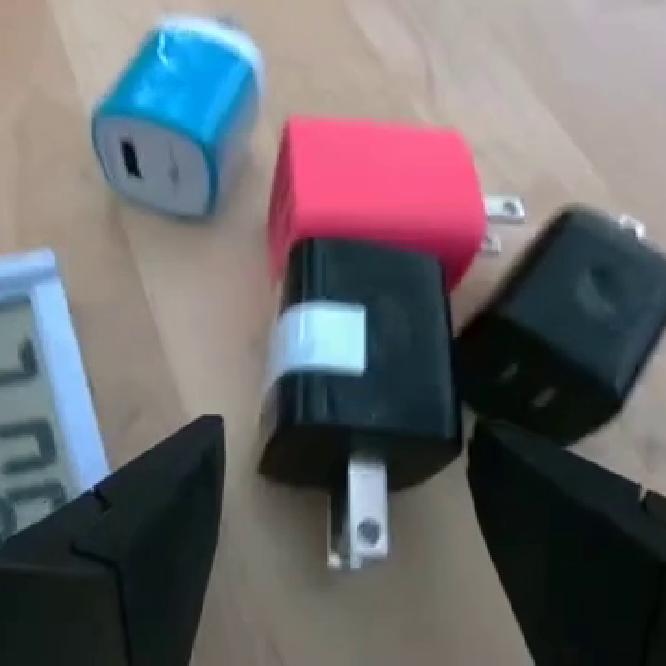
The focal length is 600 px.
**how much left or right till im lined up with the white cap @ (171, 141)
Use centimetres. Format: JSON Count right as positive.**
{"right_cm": -3.5}

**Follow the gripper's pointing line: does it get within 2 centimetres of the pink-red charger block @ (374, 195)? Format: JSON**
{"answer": false}

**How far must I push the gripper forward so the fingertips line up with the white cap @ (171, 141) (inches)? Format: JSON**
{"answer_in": 1.4}

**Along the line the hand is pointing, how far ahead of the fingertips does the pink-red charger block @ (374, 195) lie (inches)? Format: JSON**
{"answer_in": 0.9}

